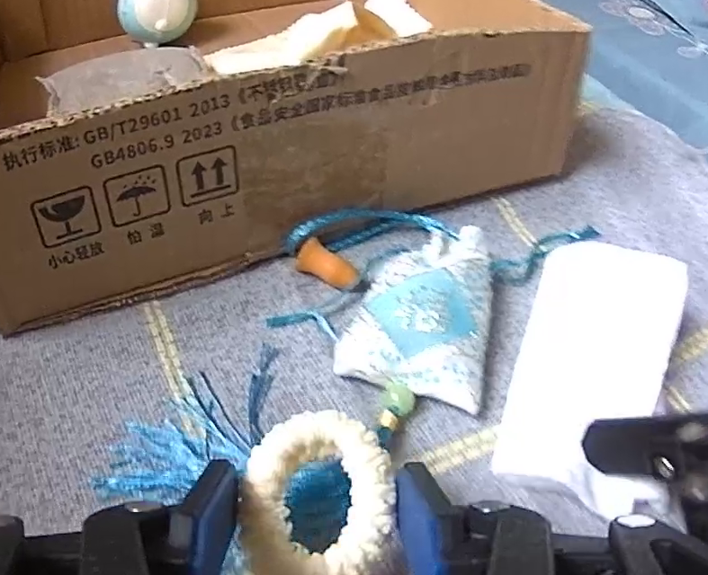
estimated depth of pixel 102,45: 14.9 in
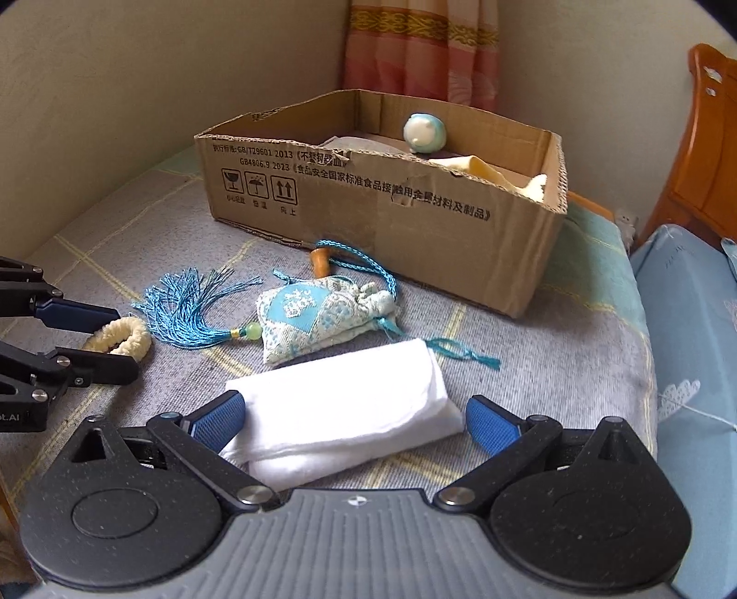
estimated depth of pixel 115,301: 7.8 in
